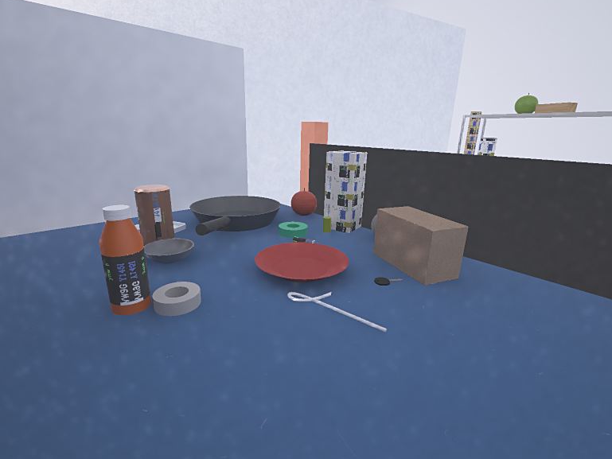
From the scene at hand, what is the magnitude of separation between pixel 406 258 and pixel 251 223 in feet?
1.250

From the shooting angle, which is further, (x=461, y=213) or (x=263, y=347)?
(x=461, y=213)

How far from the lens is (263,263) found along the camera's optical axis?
1.817 feet

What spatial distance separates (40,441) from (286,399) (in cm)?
19.9

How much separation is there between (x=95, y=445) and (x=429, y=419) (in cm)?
27.8

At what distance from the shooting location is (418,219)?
21.72 inches

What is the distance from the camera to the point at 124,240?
0.395 m

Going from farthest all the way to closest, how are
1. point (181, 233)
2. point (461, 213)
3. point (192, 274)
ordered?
point (461, 213) → point (181, 233) → point (192, 274)

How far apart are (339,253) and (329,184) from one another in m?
0.240

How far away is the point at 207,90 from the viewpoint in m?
1.028

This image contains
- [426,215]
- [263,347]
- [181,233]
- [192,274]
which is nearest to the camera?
[263,347]

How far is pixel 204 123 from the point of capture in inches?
41.22

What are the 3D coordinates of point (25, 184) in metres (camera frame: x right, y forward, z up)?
(-0.698, 0.778, 0.113)

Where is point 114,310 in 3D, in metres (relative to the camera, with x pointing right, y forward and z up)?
(-0.256, 0.420, -0.109)

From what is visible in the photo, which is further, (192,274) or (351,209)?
(351,209)

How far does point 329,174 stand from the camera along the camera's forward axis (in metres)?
0.769

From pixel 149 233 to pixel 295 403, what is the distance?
0.494 metres

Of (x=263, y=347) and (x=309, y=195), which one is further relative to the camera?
(x=309, y=195)

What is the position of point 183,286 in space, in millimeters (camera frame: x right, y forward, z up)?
(-180, 459, -84)

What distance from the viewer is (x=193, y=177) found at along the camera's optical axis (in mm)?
1067

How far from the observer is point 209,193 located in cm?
112.1

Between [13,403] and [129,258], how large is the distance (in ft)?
0.569

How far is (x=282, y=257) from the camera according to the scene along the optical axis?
0.605m
